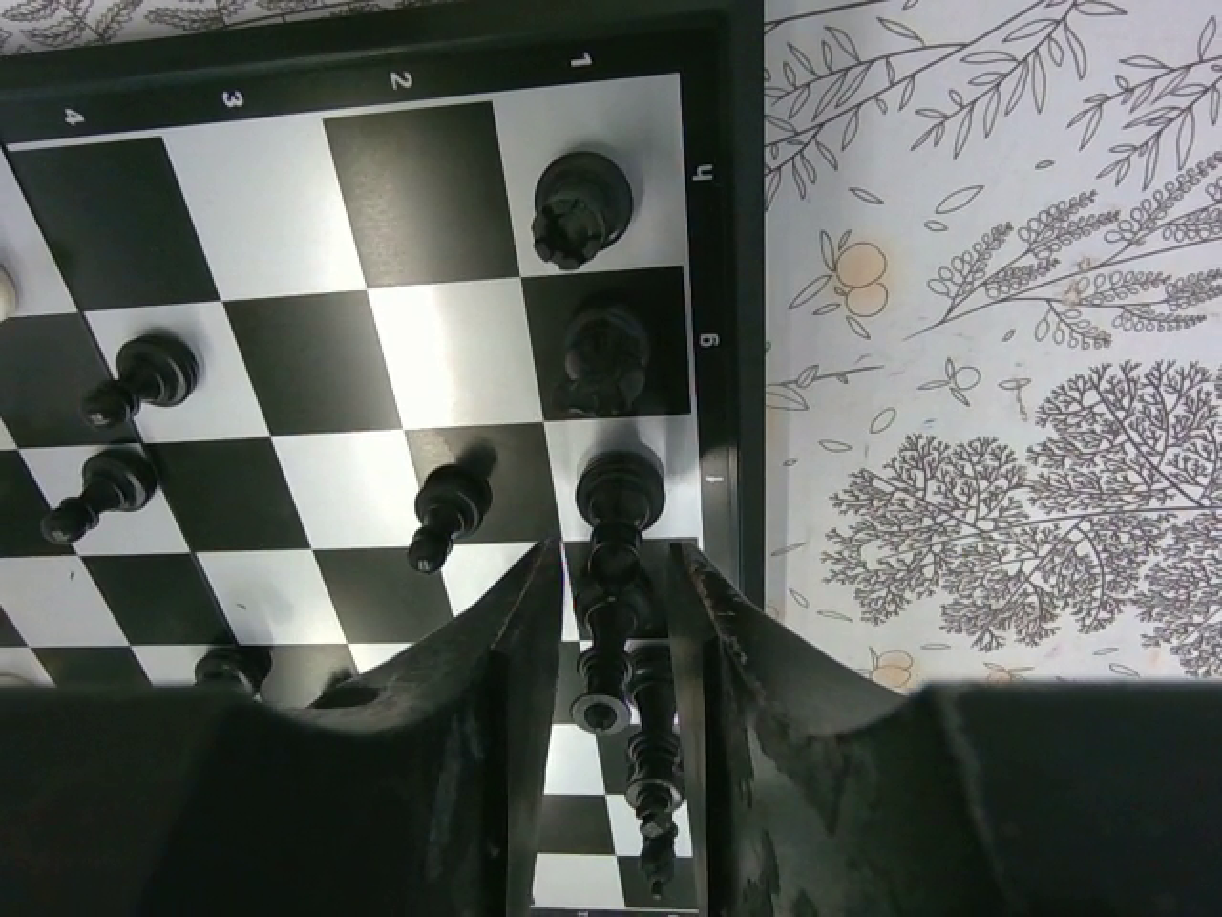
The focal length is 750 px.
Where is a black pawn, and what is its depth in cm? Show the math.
Location: (159, 367)
Endpoints: (84, 397), (195, 357)
Apparent span = sqrt((195 - 84)**2 + (397 - 357)**2) = 118 px
Physical span ~ 2.3 cm
Distance from the camera = focal length * physical span / apparent span = 750 * 2.3 / 118 = 14.6 cm
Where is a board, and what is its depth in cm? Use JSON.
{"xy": [308, 205], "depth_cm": 14.2}
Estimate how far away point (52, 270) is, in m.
0.15
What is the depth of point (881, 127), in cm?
14.2
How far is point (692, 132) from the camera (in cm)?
13.0
